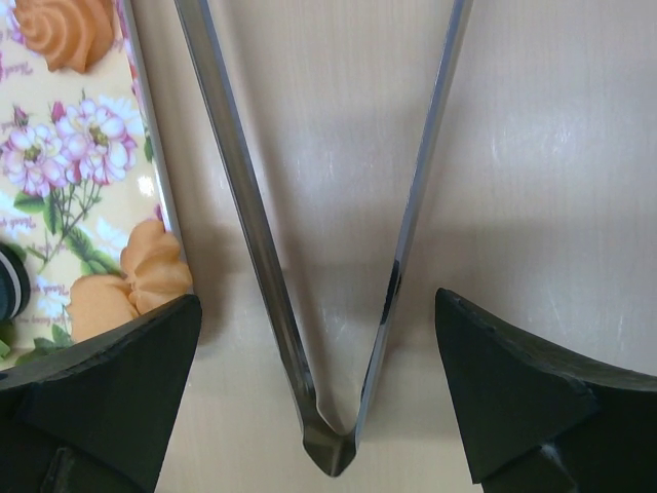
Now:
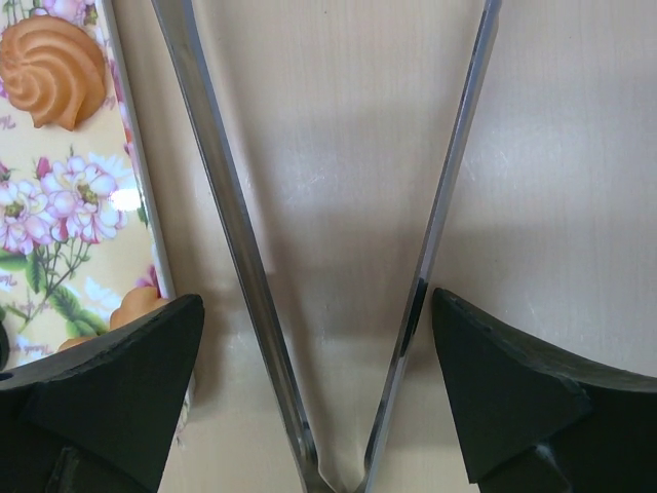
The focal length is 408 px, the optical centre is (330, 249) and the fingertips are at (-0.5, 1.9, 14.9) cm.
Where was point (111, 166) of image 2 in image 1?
[120, 108]
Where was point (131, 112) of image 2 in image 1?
[138, 55]
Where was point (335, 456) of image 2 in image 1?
[333, 393]
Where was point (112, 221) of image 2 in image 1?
[121, 162]
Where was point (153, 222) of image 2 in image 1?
[157, 158]
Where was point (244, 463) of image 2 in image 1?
[247, 400]
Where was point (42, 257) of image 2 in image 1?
[58, 199]
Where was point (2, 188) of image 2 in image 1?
[21, 133]
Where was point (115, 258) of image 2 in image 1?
[124, 198]
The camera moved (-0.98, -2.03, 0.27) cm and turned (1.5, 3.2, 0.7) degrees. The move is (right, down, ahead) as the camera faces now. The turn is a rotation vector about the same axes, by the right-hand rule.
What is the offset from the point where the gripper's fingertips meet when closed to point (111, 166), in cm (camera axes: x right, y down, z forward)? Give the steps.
Match in image 1: (120, 108)
Lens distortion: small
With the camera's turn undone = (120, 108) rotated by (-1.5, -3.2, -0.7) degrees = (91, 118)
Parallax in y = 118 - 166 = -48 px
Pixels from centre = 118 - 249 = -131 px
Depth = (focal length · move down - pixels from centre · move ahead) / parallax = (408 · (-2.03) - (-131) · 0.27) / (-48) = (-828.24 - (-35.37)) / (-48) = -792.87 / (-48) = 16.5 cm
Right of the camera = (x - centre x) · depth / focal length = (111 - 330) · 16.5 / 408 = -8.9 cm
Down from the camera = (y - centre y) · depth / focal length = (166 - 249) · 16.5 / 408 = -3.4 cm
From the fingertips = (right, down, depth) - fingertips = (-8.9, -3.4, 16.5) - (-0.5, 1.9, 14.9) = (-8.4, -5.3, 1.6) cm
Between the fingers? no
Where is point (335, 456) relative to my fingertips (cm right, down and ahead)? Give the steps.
Match in image 1: (333, 393)
Lens distortion: small
With the camera's turn undone = (333, 393) rotated by (-1.5, -3.2, -0.7) degrees = (312, 405)
Parallax in y = 405 - 456 = -51 px
Pixels from centre = 405 - 249 = 156 px
Depth = (focal length · move down - pixels from centre · move ahead) / parallax = (408 · (-2.03) - 156 · 0.27) / (-51) = (-828.24 - 42.12) / (-51) = -870.36 / (-51) = 17.1 cm
Right of the camera = (x - centre x) · depth / focal length = (335 - 330) · 17.1 / 408 = 0.2 cm
Down from the camera = (y - centre y) · depth / focal length = (456 - 249) · 17.1 / 408 = 8.7 cm
From the fingertips = (right, down, depth) - fingertips = (0.2, 8.7, 17.1) - (-0.5, 1.9, 14.9) = (0.7, 6.8, 2.2) cm
Between the fingers? no
